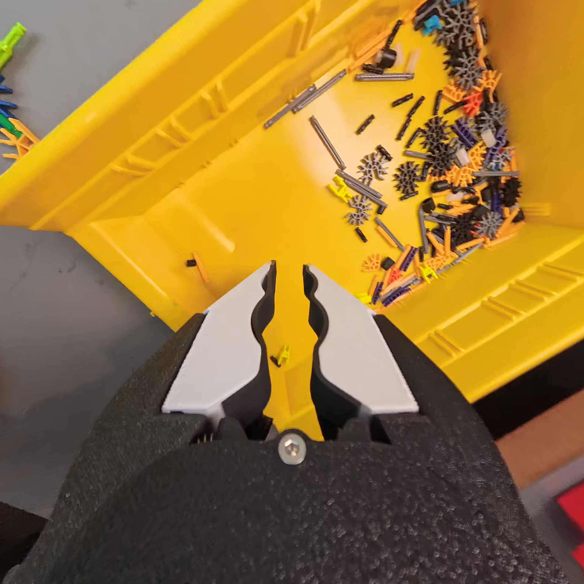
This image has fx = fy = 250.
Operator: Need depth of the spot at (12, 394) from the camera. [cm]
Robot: About 21.2 centimeters from the camera.
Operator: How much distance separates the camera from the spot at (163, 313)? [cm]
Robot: Approximately 15.3 centimeters.
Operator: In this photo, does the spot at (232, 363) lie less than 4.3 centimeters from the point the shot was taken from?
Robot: no
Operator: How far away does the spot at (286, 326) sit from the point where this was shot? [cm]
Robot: Maybe 22.6 centimeters.
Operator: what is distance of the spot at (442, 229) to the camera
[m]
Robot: It's roughly 0.207 meters from the lens.
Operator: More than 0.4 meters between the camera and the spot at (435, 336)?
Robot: no
